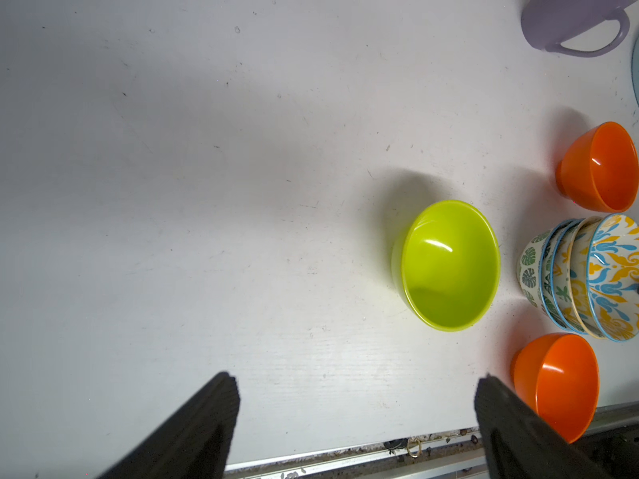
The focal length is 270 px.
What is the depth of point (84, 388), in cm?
19.1
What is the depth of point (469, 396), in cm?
31.7
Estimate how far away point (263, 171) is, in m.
0.240
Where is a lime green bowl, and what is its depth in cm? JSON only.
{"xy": [445, 256], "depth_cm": 28.8}
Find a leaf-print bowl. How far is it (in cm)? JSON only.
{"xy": [549, 253], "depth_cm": 28.9}
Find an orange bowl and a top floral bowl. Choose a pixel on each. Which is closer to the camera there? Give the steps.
Orange bowl: at (554, 368), depth ≈ 33.8 cm
Top floral bowl: at (621, 265), depth ≈ 29.8 cm
Depths: 29.8 < 33.8
Answer: top floral bowl
